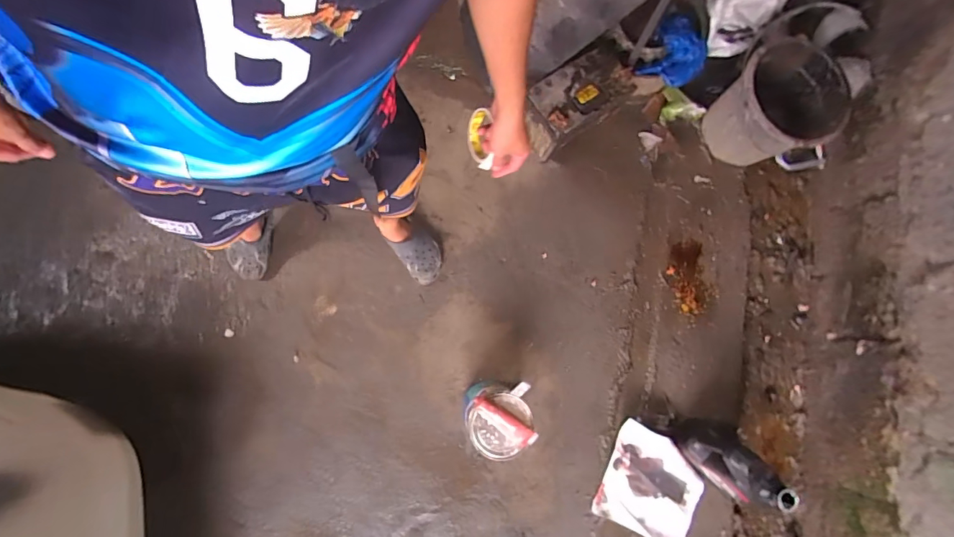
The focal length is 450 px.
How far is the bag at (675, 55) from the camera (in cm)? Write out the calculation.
Endpoints: (686, 14), (650, 76)
Actual size ~ 20.9 cm
Size in pixels = sqrt((686 - 650)**2 + (76 - 14)**2) = 72 px
Depth = focal length * actual size / size in pixels = 450 * 20.9 / 72 = 130.6 cm
